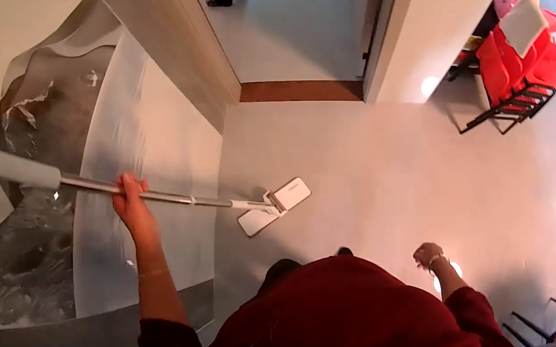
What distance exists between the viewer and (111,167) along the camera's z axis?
2.159 ft

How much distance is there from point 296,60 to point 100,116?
1313mm

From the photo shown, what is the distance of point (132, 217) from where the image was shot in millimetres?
397

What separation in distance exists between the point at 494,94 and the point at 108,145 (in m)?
1.609

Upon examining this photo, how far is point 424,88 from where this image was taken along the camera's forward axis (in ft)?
4.464

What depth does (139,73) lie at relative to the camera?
2.458 ft

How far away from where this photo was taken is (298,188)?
4.806ft

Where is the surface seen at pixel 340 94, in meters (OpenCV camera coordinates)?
(0.374, -0.476, 1.569)

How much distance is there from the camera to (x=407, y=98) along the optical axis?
58.22 inches

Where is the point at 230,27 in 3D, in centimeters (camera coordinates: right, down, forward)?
(-38.3, -108.9, 183.3)

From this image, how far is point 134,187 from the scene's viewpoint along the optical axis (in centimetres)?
40.1

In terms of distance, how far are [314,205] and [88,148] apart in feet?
3.683

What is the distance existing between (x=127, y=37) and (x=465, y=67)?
5.813ft

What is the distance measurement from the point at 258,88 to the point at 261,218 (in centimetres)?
78.9

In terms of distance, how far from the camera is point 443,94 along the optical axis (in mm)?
1441

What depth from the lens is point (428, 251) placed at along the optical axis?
1.922 ft

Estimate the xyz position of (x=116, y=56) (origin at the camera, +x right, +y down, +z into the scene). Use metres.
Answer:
(-0.467, -0.313, 0.624)
